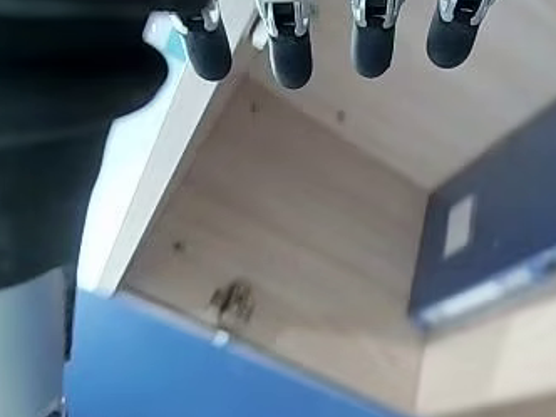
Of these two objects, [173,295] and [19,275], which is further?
[173,295]

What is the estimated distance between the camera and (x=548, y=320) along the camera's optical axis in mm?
480

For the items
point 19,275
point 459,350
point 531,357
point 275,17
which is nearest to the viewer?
point 19,275

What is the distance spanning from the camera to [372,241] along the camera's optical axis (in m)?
0.700

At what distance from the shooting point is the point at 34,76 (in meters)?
0.050

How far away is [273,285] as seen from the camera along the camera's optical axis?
599mm

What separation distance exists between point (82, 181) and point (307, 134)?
2.150 ft

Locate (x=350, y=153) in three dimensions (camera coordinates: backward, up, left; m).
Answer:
(-0.739, 0.079, -0.101)

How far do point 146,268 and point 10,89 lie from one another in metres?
0.499

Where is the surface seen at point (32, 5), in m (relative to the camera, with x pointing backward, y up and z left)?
(-0.047, 0.018, 0.022)

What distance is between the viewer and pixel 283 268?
614 millimetres

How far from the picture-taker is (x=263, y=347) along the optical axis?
0.566m

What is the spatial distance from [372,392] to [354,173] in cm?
28.4

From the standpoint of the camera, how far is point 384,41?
0.173 m

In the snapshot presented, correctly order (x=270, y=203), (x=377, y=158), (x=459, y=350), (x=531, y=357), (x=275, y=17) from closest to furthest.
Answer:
(x=275, y=17)
(x=531, y=357)
(x=459, y=350)
(x=270, y=203)
(x=377, y=158)

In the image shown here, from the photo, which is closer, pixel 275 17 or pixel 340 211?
pixel 275 17

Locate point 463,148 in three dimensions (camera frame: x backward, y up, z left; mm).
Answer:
(-672, 77, -234)

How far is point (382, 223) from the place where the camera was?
720 millimetres

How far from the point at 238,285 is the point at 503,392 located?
274mm

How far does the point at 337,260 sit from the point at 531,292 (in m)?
0.227

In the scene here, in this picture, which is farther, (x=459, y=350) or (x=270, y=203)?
(x=270, y=203)

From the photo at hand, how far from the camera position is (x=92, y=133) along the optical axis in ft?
0.198

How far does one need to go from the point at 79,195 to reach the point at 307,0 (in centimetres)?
11.1
